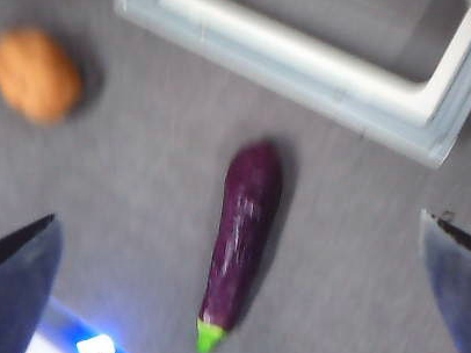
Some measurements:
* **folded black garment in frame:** 0
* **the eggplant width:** 1.5 inches
